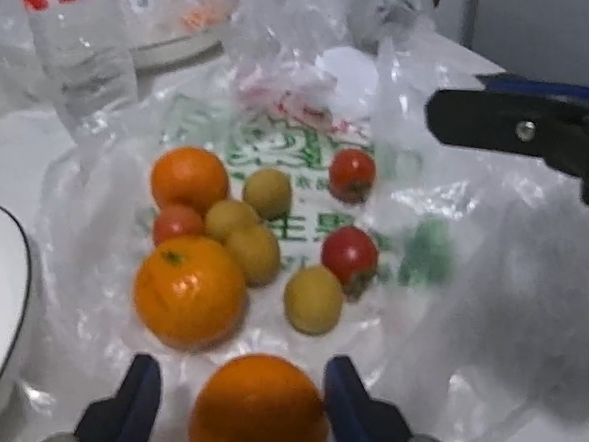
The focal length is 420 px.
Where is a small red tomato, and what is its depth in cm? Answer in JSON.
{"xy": [350, 254], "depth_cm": 17.4}
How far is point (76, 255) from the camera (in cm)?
16.5
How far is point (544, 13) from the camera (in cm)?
37.5
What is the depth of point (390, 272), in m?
0.192
